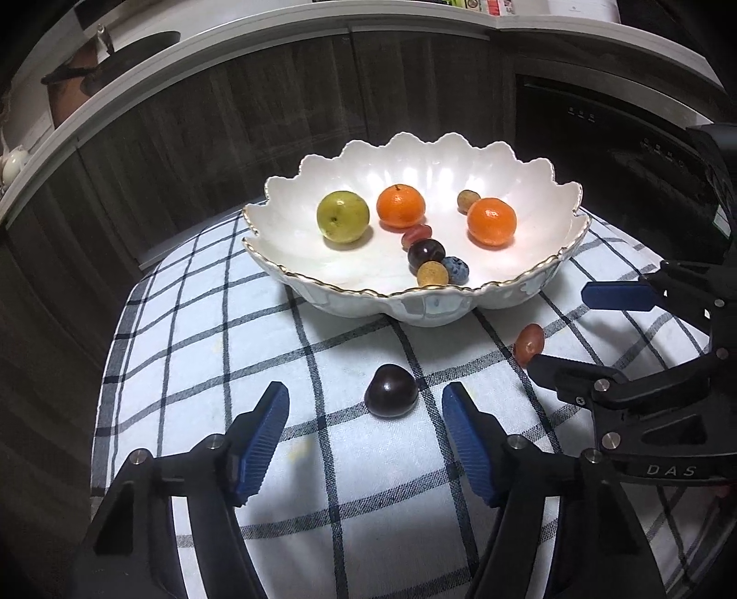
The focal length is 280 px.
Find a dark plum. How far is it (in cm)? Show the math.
Location: (391, 390)
Edge pixels: (380, 418), (405, 369)
Apparent size = √((405 − 380)² + (418 − 369)²) = 55 px
Actual size ≈ 2.9 cm
Distance = focal length × actual size / apparent size = 280 × 2.9 / 55 = 14.8 cm
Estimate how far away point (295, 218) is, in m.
0.260
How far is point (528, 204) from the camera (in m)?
0.230
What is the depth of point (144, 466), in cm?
5.2
